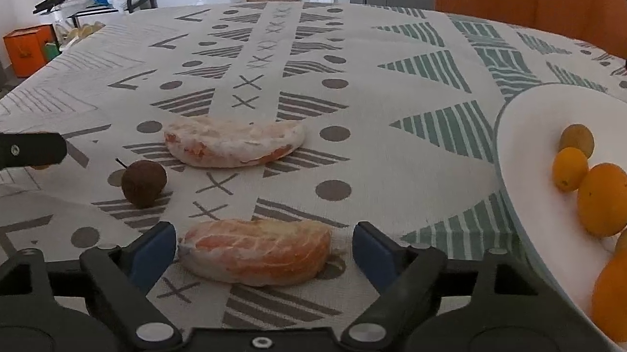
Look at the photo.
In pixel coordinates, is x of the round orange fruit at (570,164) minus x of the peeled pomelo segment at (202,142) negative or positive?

Positive.

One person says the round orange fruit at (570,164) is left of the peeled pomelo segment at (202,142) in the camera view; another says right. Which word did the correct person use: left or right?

Right.

